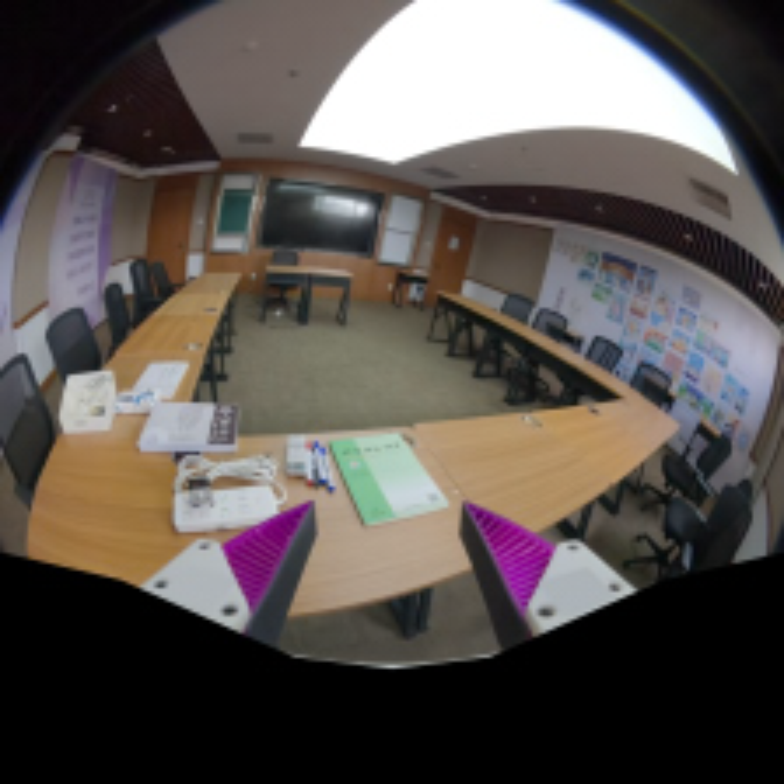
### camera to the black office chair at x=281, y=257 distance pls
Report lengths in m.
4.293 meters.

